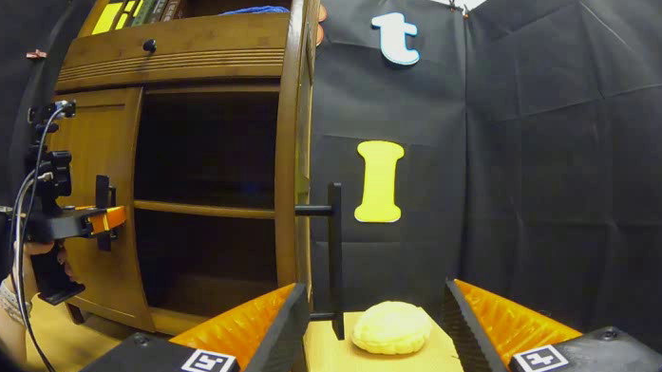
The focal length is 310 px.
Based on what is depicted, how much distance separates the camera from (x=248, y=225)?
31.89 inches

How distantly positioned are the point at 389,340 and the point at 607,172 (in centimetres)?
66.5

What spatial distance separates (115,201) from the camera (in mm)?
441

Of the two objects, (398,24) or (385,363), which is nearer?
(385,363)

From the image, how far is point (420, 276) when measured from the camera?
1107 mm

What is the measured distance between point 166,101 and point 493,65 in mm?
1079

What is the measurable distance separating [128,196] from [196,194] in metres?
0.347

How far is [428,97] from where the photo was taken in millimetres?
1104

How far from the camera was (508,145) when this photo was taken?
882 mm

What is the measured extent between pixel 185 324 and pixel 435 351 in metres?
0.516

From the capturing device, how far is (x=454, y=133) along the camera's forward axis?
110.7cm

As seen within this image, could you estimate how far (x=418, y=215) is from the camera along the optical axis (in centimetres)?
110.3

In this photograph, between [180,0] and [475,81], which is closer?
[180,0]

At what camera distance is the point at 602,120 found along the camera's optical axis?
514 mm

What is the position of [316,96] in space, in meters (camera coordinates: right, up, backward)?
(-0.058, 0.369, -1.067)

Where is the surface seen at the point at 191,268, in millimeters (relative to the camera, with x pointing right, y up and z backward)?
(-409, -278, -795)

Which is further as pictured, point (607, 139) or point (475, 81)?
point (475, 81)

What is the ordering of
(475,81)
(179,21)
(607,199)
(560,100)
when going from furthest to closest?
1. (475,81)
2. (560,100)
3. (607,199)
4. (179,21)

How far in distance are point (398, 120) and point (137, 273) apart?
997 mm

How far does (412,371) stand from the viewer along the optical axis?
0.475 meters

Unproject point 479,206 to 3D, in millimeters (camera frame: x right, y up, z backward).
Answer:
(538, -97, -1023)

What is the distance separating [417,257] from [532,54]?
0.930 metres

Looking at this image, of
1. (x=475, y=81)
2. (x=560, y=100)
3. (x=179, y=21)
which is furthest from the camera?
(x=475, y=81)
